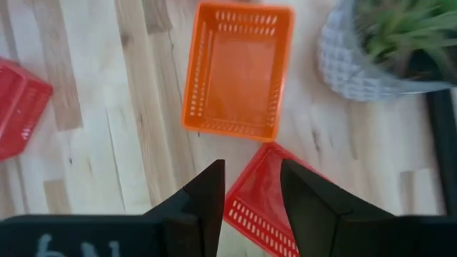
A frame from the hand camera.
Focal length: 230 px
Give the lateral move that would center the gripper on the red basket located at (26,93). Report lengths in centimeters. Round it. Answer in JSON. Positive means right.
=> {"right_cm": -30}
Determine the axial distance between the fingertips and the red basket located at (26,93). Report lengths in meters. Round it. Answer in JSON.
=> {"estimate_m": 0.23}
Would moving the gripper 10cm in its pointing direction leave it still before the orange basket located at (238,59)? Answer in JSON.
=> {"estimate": true}
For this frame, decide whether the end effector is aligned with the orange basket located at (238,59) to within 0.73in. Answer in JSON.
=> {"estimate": false}
